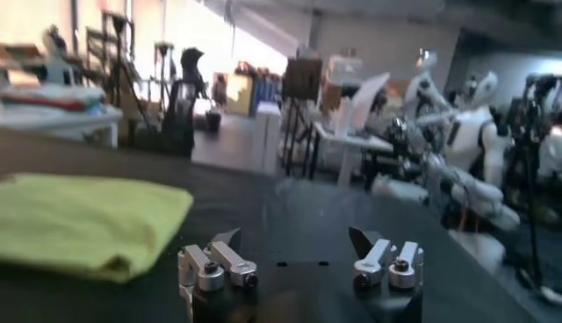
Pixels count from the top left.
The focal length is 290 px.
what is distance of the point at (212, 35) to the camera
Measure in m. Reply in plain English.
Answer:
The distance from the camera to the point at (212, 35) is 5.136m.
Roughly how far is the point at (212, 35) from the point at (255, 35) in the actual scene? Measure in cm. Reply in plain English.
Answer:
As the crow flies, the point at (212, 35) to the point at (255, 35) is 80.8cm.
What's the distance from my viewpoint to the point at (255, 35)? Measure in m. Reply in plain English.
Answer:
The point at (255, 35) appears at a camera distance of 5.384m.
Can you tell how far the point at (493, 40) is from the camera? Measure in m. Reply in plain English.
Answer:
Measured from the camera, the point at (493, 40) is 5.283m away.
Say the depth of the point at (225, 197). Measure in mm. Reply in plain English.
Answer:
Measured from the camera, the point at (225, 197) is 696mm away.
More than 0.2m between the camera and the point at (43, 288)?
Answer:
yes
